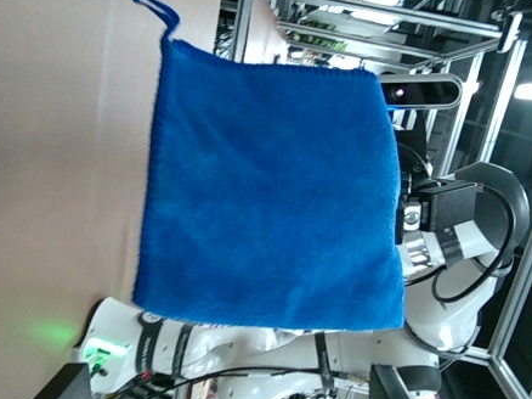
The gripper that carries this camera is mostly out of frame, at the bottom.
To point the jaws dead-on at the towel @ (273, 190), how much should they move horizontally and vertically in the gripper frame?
17 mm to the right / 68 mm up.

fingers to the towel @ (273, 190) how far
Roughly 105 mm.

